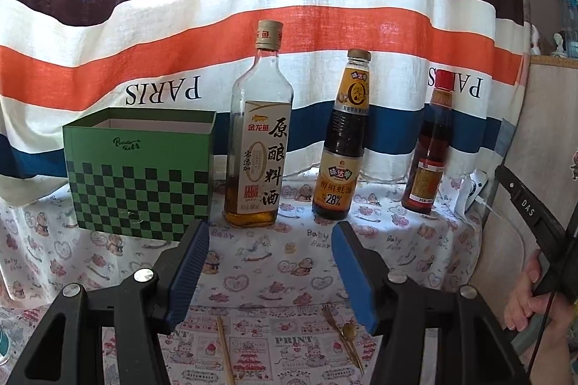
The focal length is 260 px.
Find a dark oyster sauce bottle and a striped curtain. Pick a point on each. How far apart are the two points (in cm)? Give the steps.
Dark oyster sauce bottle: pixel (343, 146), depth ≈ 34.2 cm
Striped curtain: pixel (226, 1), depth ≈ 30.6 cm
Offset across the image ≈ 25.3 cm
Depth offset = 34.2 − 30.6 = 3.6 cm
Straight-line distance = √(offset across the image² + depth offset²) = √(25.3² + 3.6²) = 25.6 cm
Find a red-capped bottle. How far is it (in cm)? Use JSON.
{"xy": [428, 150], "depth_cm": 38.6}
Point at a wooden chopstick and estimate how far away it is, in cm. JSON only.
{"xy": [229, 371], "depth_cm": 23.7}
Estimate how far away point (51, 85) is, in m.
0.265
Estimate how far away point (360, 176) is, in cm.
38.0
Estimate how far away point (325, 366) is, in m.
0.256
